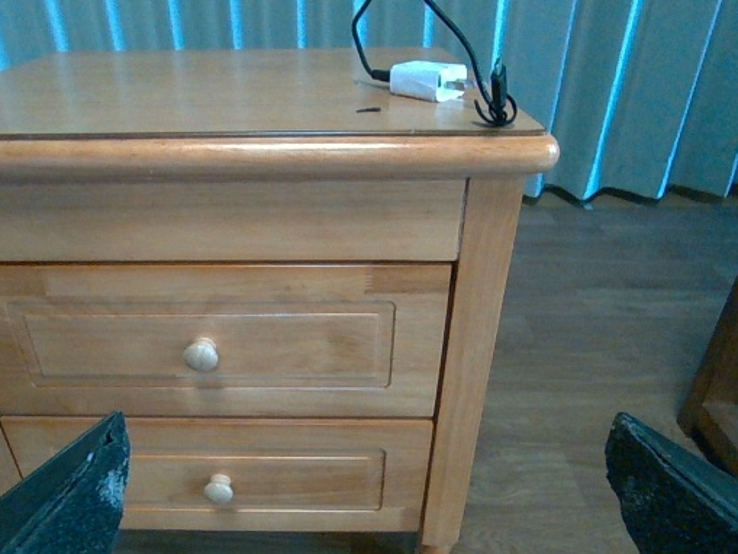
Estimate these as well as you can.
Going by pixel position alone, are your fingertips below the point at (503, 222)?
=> yes
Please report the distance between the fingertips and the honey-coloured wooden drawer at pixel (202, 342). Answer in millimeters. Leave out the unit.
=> 349
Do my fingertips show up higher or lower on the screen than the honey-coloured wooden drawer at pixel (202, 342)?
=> lower
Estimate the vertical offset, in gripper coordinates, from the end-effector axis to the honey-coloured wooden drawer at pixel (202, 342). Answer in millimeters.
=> 179 down
